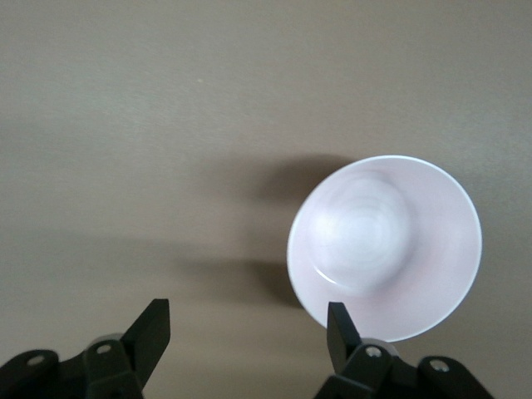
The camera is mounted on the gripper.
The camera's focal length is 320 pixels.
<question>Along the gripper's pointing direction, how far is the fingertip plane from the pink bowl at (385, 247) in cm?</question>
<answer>about 7.1 cm</answer>
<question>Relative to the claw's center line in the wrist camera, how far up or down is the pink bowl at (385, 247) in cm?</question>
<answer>up: 2.4 cm</answer>
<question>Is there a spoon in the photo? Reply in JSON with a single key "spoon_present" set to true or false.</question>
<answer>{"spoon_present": false}</answer>
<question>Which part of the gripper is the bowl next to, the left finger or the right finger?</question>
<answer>The bowl is next to the right finger of the gripper.</answer>
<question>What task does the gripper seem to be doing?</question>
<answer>The gripper seems to be reaching for the bowl to grasp it by its rim.</answer>
